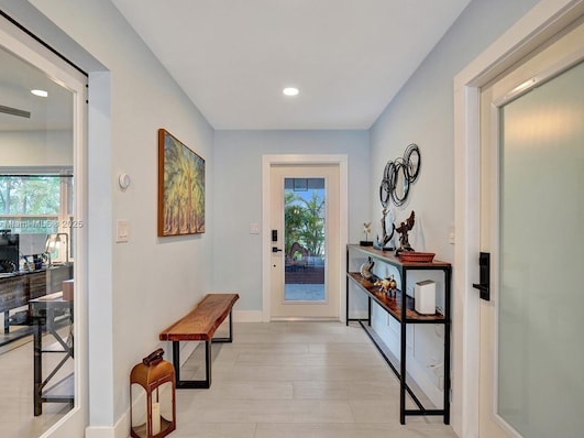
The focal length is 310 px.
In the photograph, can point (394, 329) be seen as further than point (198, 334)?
Yes

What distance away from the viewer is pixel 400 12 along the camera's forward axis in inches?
70.5

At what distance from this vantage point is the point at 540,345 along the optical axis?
53.6 inches

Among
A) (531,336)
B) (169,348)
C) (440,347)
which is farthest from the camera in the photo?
(169,348)

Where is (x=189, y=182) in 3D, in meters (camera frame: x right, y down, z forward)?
(-0.98, -0.35, 2.98)

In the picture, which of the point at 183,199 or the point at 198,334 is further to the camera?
the point at 183,199

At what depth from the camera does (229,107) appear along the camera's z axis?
3.27 m

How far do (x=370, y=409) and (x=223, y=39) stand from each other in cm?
266

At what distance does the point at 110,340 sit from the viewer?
1.70 meters

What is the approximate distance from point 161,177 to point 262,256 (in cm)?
200

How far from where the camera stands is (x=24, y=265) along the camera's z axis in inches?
58.6

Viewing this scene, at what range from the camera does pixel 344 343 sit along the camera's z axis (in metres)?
3.28

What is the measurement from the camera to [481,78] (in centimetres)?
167

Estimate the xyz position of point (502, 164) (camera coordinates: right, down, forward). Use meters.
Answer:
(1.09, -0.28, 1.62)

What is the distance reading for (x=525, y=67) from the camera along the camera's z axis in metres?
1.44

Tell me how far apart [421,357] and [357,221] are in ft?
6.38

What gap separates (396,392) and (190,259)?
2165 mm

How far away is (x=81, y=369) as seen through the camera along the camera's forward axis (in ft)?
5.54

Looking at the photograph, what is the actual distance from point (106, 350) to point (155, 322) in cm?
55

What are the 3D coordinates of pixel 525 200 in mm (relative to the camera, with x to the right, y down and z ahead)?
(1096, -84, 1460)

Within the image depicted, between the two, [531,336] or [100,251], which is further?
[100,251]

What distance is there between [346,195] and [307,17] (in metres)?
2.45

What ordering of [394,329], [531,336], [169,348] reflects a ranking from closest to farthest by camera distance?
[531,336] → [169,348] → [394,329]
